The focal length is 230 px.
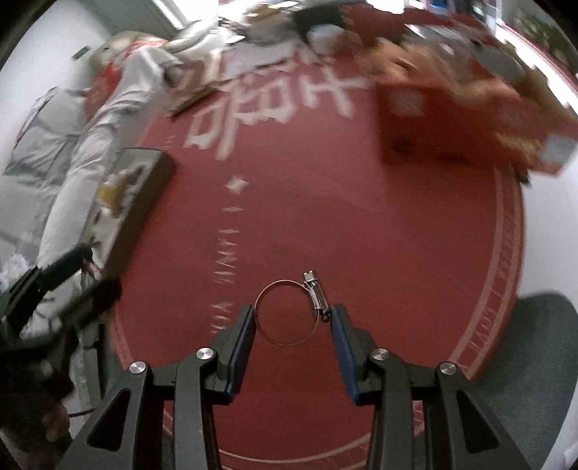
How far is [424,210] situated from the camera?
17.7 cm

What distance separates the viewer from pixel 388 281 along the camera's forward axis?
0.549ft

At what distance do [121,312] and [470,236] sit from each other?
0.430m

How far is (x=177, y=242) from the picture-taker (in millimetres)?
259

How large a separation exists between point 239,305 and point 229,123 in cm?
26.4

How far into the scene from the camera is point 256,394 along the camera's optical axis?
0.166m

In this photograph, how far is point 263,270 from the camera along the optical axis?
0.677 ft

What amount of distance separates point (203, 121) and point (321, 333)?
14.76 inches

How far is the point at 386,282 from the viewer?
0.168m

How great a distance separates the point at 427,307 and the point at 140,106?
1519mm

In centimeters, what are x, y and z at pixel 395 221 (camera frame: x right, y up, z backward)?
(9.0, 1.3, -18.3)

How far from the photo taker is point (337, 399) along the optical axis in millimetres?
145

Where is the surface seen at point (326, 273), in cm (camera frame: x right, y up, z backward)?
(3.1, -3.2, -18.7)

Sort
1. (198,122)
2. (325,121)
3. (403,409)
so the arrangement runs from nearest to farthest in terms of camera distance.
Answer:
(403,409)
(325,121)
(198,122)

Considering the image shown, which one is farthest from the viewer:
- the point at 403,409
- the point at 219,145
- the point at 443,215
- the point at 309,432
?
the point at 219,145

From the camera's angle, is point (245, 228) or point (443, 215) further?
point (245, 228)

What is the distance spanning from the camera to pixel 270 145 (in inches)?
10.42

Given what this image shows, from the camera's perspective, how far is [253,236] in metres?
0.224

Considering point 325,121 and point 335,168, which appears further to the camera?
point 325,121

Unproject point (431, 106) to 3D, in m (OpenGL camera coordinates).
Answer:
(0.104, 0.098, -0.128)

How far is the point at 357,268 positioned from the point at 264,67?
41.9cm

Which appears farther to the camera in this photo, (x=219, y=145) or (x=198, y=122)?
(x=198, y=122)

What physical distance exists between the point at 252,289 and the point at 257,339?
0.045 meters
